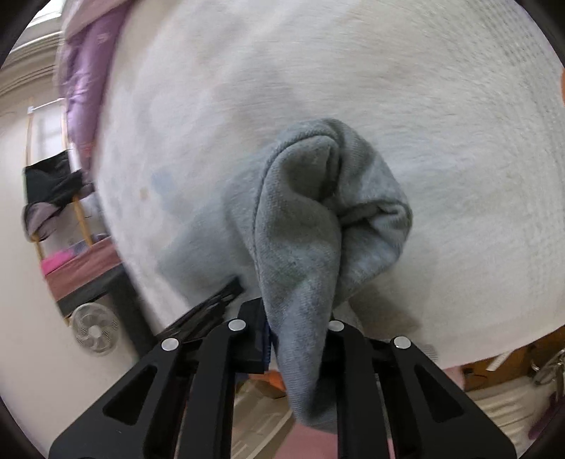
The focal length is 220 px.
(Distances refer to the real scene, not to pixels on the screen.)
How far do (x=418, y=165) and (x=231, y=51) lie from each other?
0.204m

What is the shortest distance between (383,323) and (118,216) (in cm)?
78.2

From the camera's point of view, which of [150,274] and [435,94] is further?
[150,274]

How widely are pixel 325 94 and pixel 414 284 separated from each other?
174 mm

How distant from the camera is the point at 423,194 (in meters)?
0.135

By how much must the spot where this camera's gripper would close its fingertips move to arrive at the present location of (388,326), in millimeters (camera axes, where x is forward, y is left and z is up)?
(61, -109, -65)

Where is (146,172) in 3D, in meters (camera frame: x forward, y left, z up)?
(0.353, 0.265, 0.109)

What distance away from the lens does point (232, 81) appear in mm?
180

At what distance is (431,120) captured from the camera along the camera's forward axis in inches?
4.39

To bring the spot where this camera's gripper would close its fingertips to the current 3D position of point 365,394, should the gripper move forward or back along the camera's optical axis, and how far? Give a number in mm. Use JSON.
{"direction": "back", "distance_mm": 85}

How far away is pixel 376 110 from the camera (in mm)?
129

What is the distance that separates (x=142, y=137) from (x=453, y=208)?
46.4 cm

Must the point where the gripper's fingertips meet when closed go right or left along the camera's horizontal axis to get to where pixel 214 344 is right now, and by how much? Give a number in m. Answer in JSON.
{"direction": "left", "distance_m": 0.024}

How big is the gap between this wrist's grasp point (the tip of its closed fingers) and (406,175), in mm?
117

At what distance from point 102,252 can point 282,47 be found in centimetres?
160.1

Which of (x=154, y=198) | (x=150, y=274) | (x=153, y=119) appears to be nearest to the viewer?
(x=153, y=119)

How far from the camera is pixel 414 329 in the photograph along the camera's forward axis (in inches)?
6.82

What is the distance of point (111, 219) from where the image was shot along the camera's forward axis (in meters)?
0.675

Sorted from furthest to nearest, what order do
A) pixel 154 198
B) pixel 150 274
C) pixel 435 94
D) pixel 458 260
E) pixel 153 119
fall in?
pixel 150 274 → pixel 154 198 → pixel 153 119 → pixel 458 260 → pixel 435 94

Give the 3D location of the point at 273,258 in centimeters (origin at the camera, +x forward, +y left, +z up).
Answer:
(7.9, 0.3, -1.1)

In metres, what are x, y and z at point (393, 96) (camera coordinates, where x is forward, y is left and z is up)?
(0.118, -0.077, 0.092)

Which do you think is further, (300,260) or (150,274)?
(150,274)

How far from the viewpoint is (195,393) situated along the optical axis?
1.67 inches

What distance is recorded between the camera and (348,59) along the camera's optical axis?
0.120 metres

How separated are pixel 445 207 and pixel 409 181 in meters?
0.035

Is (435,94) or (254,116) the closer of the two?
(435,94)

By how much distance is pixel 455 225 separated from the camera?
5.05 inches
